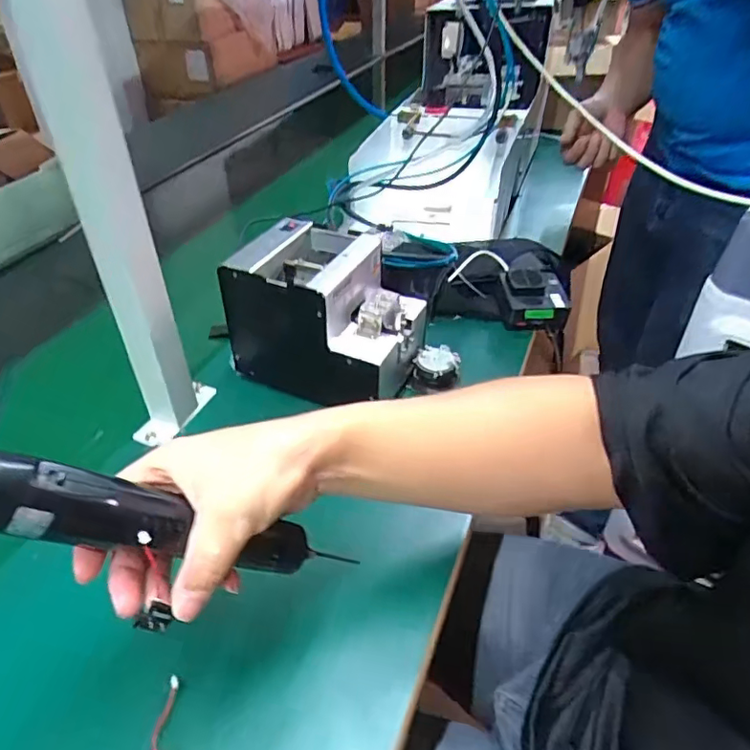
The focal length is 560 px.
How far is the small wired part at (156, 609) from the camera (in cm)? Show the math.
Edge pixels: (149, 533), (146, 631)
Actual span ≈ 5.4 cm
Span in the image = √((149 - 146)² + (631 - 533)²) = 98 px
Distance = focal length · actual span / span in the image = 560 · 5.4 / 98 = 30.9 cm
